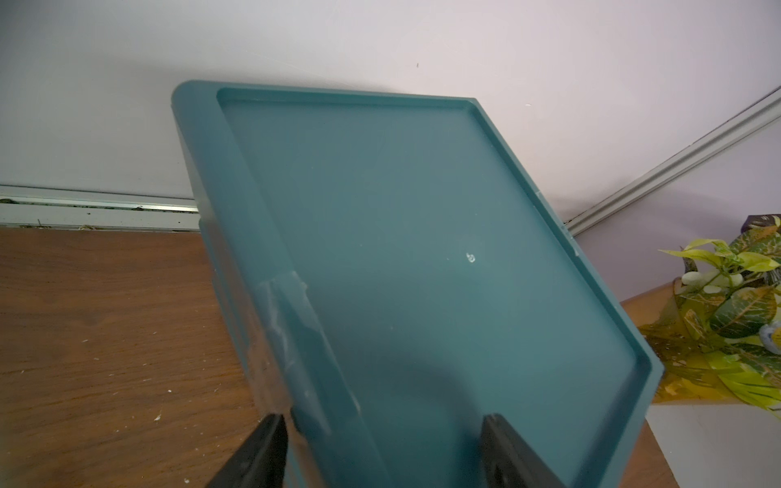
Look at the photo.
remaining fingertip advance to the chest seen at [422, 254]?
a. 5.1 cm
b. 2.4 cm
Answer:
a.
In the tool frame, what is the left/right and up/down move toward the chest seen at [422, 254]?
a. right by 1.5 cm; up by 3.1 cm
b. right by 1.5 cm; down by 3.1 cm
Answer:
a.
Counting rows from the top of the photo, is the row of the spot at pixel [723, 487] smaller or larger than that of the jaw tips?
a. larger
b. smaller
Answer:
a.
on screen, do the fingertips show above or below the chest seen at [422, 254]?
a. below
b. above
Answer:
a.
